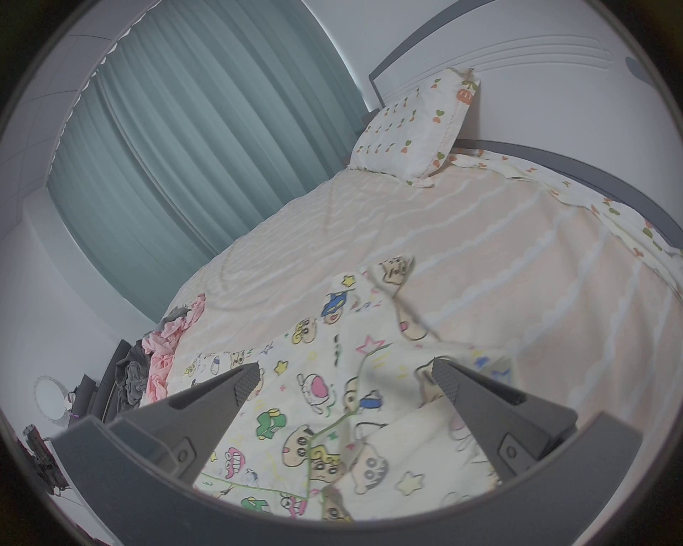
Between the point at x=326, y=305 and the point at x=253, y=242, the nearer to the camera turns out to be the point at x=326, y=305.
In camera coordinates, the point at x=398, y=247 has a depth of 301 mm.
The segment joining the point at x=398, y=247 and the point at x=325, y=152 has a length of 1299 mm.
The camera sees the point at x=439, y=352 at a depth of 135 mm.
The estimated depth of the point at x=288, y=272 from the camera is 433 mm.
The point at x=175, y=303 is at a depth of 970 mm.
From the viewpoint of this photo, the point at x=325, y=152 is 1239 mm away.
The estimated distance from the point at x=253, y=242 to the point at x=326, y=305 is 727 mm.
